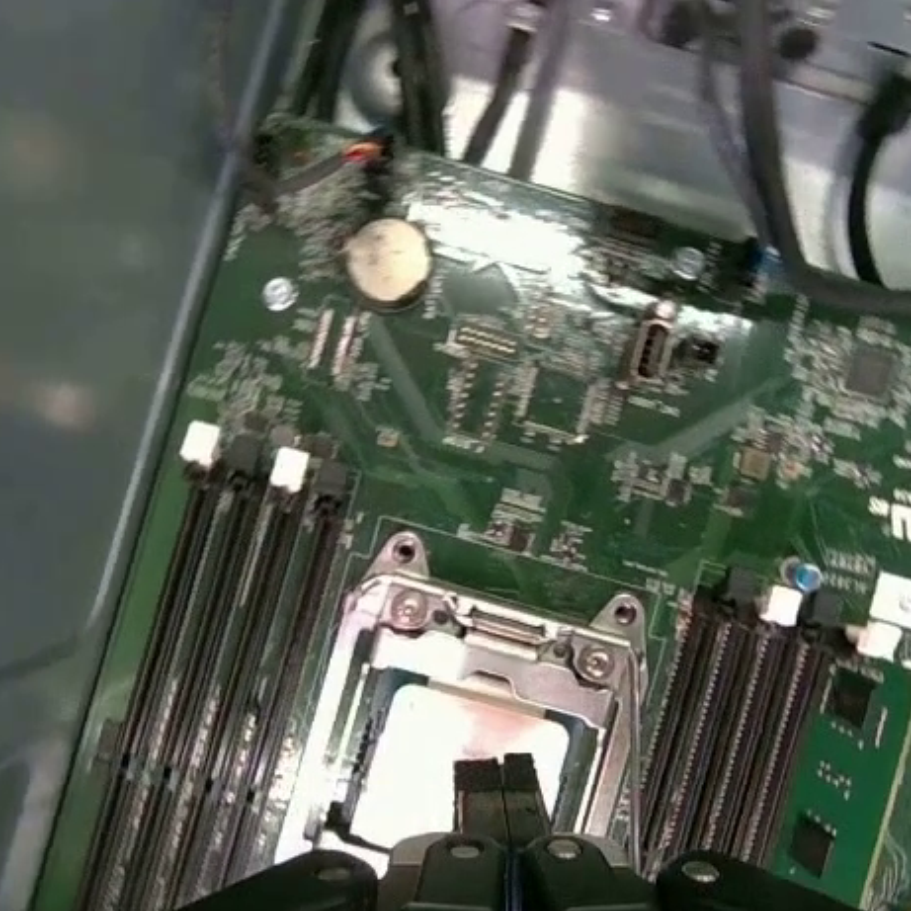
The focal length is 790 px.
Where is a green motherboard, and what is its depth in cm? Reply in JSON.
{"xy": [574, 390], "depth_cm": 19.3}
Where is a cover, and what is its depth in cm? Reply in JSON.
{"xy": [477, 627], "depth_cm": 18.5}
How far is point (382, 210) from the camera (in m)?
0.192
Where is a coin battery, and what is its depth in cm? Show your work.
Pixel: (384, 263)
Edge pixels: (357, 229), (421, 293)
Apparent span = sqrt((421 - 357)**2 + (293 - 229)**2) = 91 px
Physical span ~ 2.1 cm
Depth = focal length * physical span / apparent span = 790 * 2.1 / 91 = 18.2 cm
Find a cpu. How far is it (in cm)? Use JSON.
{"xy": [417, 753], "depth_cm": 18.2}
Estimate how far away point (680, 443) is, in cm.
19.4
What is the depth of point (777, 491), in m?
0.194
